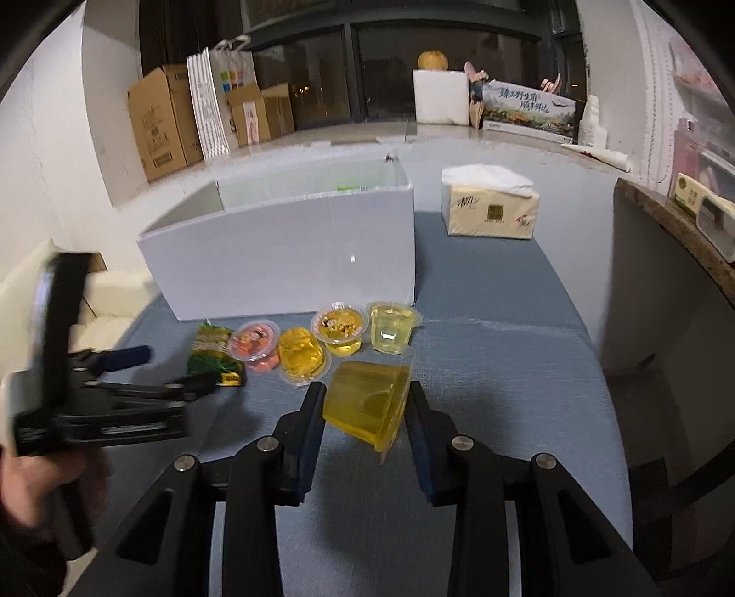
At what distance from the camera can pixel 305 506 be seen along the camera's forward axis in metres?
0.148

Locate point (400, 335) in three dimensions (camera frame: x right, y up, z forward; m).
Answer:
(0.030, -0.014, 0.222)

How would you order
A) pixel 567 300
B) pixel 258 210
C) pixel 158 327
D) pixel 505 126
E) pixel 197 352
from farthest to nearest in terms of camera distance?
pixel 505 126 > pixel 158 327 > pixel 567 300 > pixel 197 352 > pixel 258 210

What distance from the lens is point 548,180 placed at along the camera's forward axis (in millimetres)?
414

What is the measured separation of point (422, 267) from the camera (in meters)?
0.328

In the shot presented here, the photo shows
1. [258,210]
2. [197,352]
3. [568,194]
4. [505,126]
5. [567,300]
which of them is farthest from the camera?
[505,126]

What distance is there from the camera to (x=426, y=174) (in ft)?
1.537

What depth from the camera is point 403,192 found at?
0.198 metres

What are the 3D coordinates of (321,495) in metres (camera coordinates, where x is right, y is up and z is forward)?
(-0.026, -0.113, 0.154)

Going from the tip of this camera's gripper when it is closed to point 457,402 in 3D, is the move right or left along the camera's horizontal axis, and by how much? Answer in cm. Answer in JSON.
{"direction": "right", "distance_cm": 6.9}

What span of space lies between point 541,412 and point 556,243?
1.616 feet

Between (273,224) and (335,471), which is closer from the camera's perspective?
(335,471)

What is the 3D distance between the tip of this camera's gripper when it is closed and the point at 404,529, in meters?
0.093

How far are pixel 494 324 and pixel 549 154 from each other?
1.357 ft

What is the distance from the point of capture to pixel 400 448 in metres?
0.174

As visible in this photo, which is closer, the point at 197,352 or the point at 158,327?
the point at 197,352

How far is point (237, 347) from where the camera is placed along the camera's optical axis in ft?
0.719

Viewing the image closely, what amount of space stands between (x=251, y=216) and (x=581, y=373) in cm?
31.6

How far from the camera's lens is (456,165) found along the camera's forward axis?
44.5cm

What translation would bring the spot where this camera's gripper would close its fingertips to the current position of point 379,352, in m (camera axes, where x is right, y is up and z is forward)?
(0.013, 0.007, 0.107)

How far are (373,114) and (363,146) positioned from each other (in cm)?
59.1

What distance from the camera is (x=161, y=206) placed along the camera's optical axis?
0.584 m

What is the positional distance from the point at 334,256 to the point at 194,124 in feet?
2.863

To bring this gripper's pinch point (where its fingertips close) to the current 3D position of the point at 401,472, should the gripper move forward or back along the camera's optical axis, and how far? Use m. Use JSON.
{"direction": "forward", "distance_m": 0.033}

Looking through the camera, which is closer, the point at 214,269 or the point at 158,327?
the point at 214,269

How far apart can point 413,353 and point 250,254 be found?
0.552 feet

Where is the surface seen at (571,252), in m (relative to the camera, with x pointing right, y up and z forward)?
(0.475, 0.148, 0.500)
